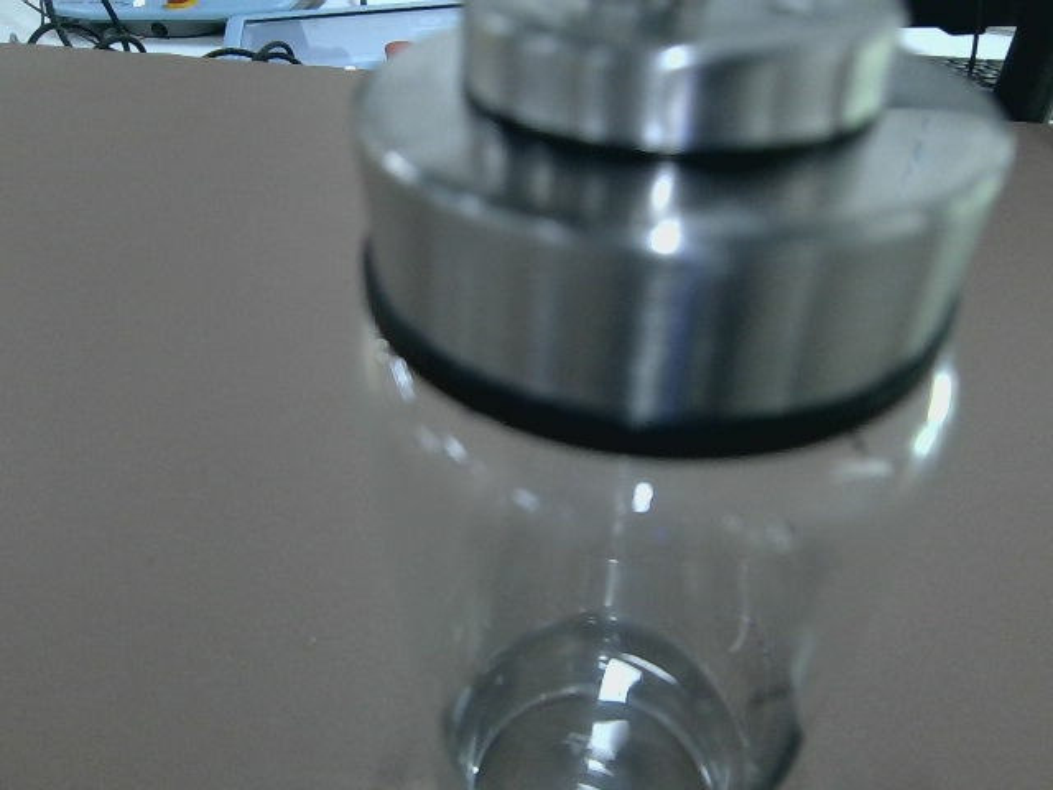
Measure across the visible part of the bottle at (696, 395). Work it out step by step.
Physical size ~ 21.6 cm
Edge pixels: (372, 395), (956, 395)
Apparent size = 956 - 372 = 584 px
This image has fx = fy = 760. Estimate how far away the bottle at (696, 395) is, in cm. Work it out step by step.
Distance = focal length * physical size / apparent size = 760 * 21.6 / 584 = 28.1 cm
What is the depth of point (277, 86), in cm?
50.0
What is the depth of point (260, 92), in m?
0.490
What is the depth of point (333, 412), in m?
0.271
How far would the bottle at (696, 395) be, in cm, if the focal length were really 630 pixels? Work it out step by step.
Distance = focal length * physical size / apparent size = 630 * 21.6 / 584 = 23.3 cm
